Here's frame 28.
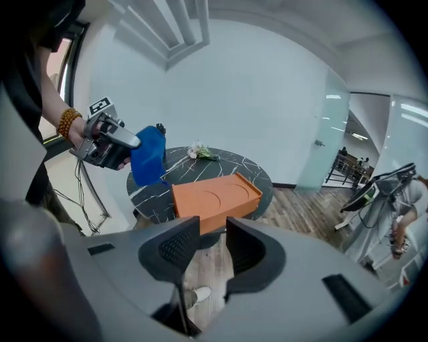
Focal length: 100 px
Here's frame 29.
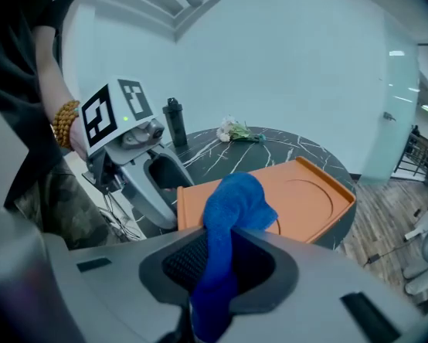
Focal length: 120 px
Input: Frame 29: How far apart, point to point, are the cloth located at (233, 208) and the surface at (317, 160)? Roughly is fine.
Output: 42 cm
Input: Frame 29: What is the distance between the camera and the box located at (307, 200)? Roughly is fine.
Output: 13 cm
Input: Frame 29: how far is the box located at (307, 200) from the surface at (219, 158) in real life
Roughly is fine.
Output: 30 cm
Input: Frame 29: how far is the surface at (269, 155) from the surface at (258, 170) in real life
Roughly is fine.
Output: 22 cm
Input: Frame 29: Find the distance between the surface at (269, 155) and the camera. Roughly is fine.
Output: 38 cm
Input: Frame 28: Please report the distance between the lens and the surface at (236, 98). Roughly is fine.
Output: 111 cm
